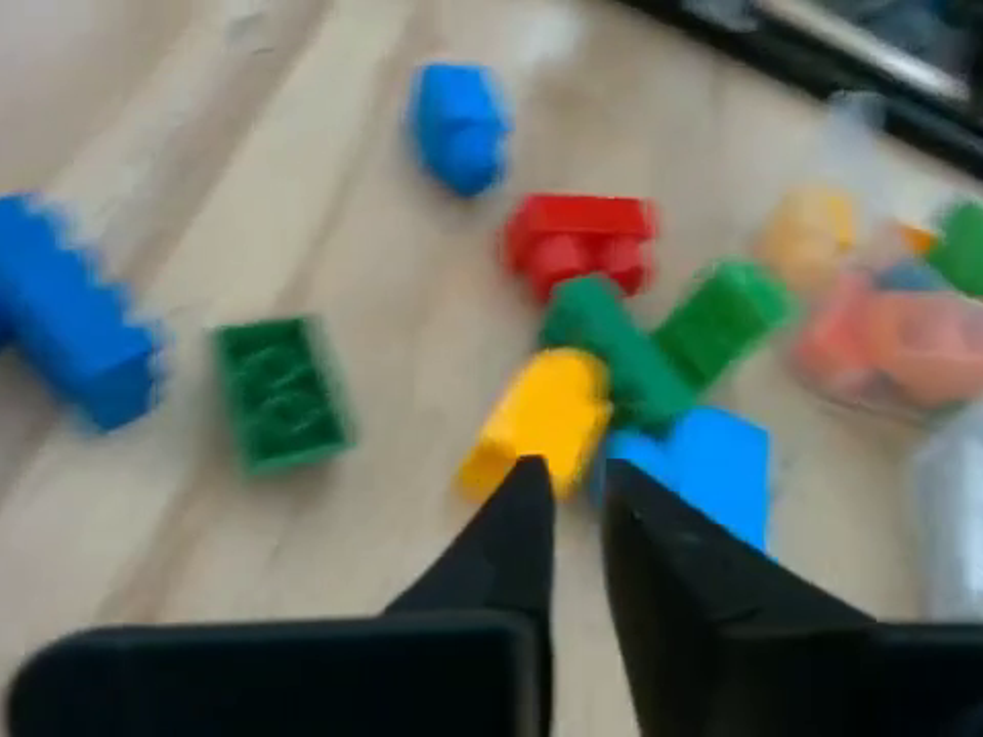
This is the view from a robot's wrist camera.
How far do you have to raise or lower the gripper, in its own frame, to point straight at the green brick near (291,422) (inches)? down 1.0 inches
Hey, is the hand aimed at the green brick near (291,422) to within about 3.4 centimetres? no
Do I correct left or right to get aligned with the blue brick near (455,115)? left
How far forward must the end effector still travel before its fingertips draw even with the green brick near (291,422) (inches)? 3.1 inches
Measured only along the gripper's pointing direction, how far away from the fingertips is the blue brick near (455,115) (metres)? 0.203 metres
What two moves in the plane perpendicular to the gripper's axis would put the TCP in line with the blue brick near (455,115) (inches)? left 1.5 inches; up 2.3 inches
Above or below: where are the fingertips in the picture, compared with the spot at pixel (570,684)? above
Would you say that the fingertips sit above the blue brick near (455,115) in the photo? no
